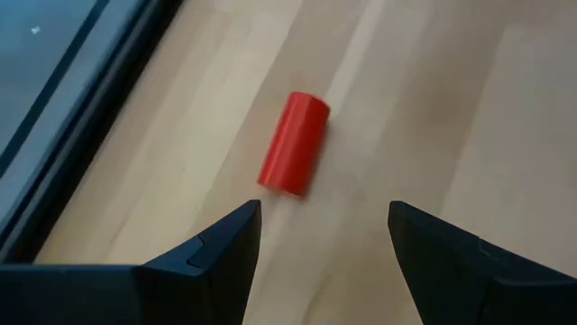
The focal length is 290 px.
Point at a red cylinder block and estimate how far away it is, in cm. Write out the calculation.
Pixel: (295, 143)
Endpoints: (279, 192), (315, 96)
Size in pixels = √((315 - 279)² + (192 - 96)²) = 103 px
Physical size ≈ 6.0 cm
Distance = focal length · physical size / size in pixels = 290 · 6.0 / 103 = 16.9 cm
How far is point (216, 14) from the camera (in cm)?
22.9
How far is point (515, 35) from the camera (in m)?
0.19
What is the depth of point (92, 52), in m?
0.22
